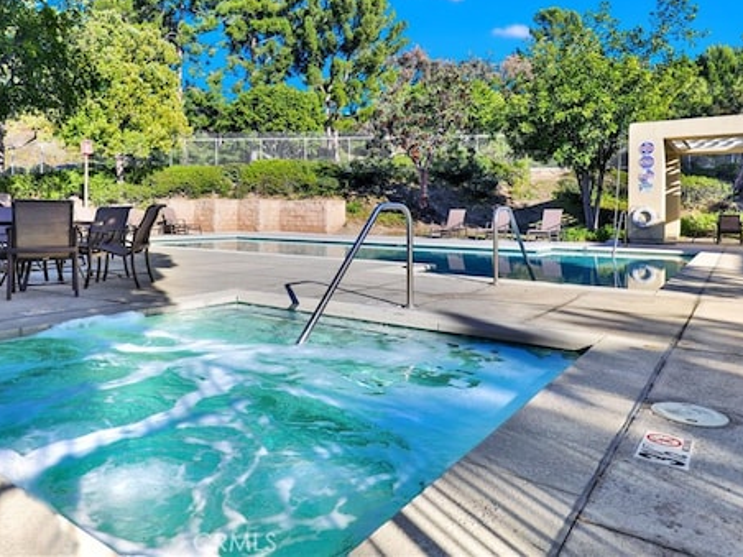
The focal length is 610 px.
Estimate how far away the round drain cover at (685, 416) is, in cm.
261.2
